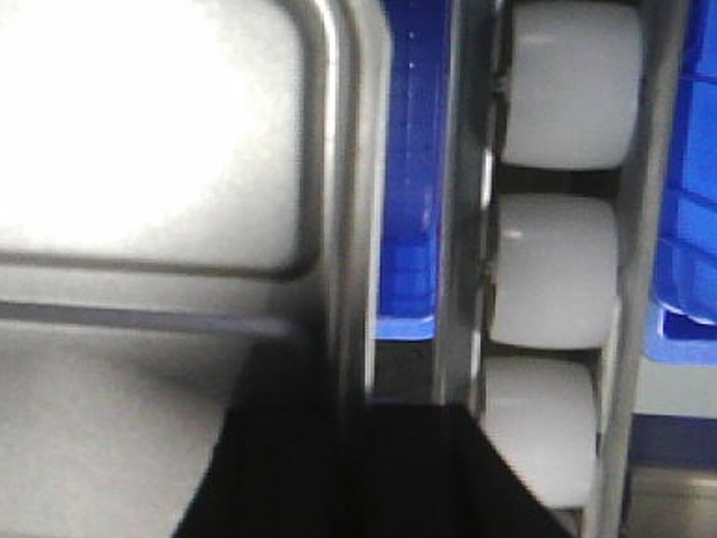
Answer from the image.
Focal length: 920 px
What's the depth of the tray at (21, 105) in this frame? Give it in mm. No need to be exact.

about 115 mm

Is the point at (73, 412) nearer the camera than the point at (671, 64), or is it the reverse?

the point at (73, 412)

Quick one: depth of the point at (602, 343)? Give it in mm. No need to be exact.

about 189 mm

Distance from camera to the point at (235, 269): does it exceed 70 mm?

yes

Where along the depth axis is the point at (369, 203), counting from the camera? Give it in mm. No need to be exact.

about 114 mm

How far off is the tray at (21, 105) from the point at (369, 203)? Give it in mm. No need to be exact.

about 46 mm

Estimate how far the point at (151, 213) lies from the point at (136, 367) in the physical scene. Give it in mm. No need to be exact.

about 25 mm

